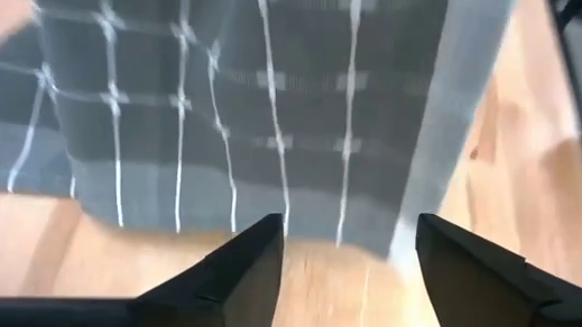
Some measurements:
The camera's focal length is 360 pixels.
The spot at 138,271 and the spot at 522,9: distance? Roughly is fine. Use a full sentence. The actual distance between the spot at 138,271 and the spot at 522,9 is close to 492 mm.
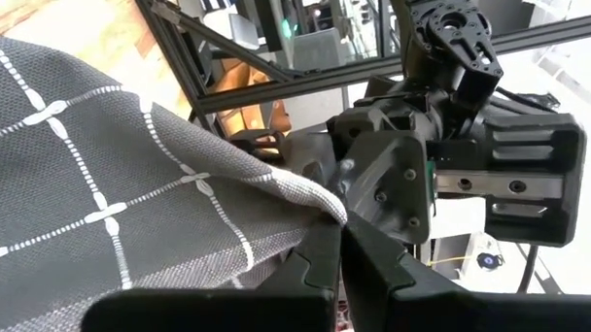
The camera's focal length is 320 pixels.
The spot at 390,203 and the spot at 250,87: distance? Roughly is fine. Use a full sentence. The actual distance between the spot at 390,203 and the spot at 250,87 is close to 555 mm.
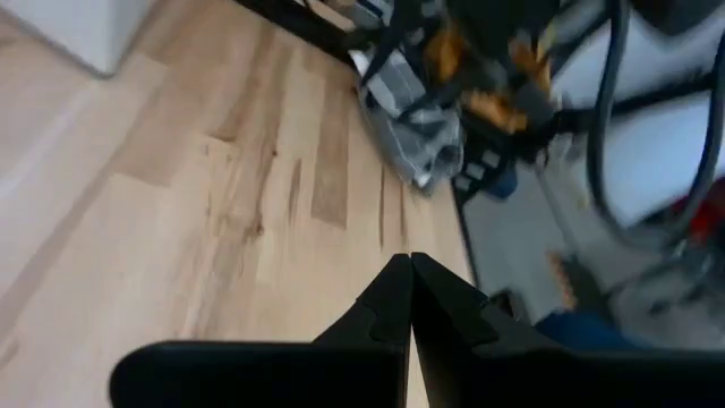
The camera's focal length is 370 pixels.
The spot at 112,359 and the spot at 133,122: distance? Roughly is fine. Use a full sentence. The actual distance between the spot at 112,359 and the spot at 133,122 is close to 217 mm.
